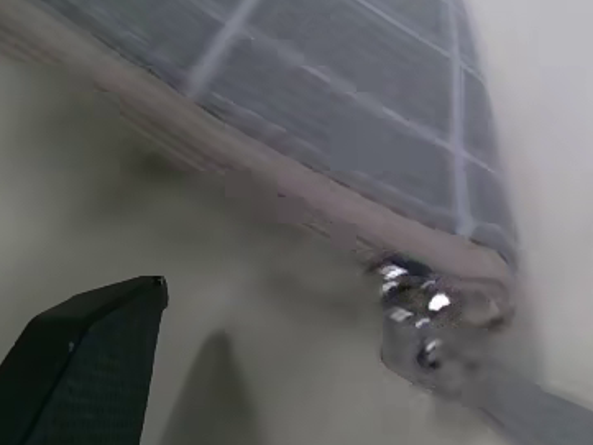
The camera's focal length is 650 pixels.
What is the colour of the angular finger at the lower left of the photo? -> The angular finger at the lower left is black.
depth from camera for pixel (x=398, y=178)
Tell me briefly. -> The depth is 99 mm.
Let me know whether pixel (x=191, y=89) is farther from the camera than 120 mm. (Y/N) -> N.
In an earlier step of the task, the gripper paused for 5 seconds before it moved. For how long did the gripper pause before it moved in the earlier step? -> 5 seconds.
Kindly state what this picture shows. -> The picture shows a close view of a grey, line-patterned item with a shiny, metallic-looking piece at its edge, beside a dark gripper finger.
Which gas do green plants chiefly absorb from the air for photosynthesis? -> Carbon dioxide.
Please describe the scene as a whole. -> A grey item with a pattern of pale crossing lines and a pinkish-brown edge extends across the upper part of the view, above a plain, pale surface. A shiny, metallic-looking piece sits near the end of that edge, and a dark, angular gripper finger enters from the lower left. The image is rather blurred.
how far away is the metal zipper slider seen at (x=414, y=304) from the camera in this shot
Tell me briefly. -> 106 mm from the camera.
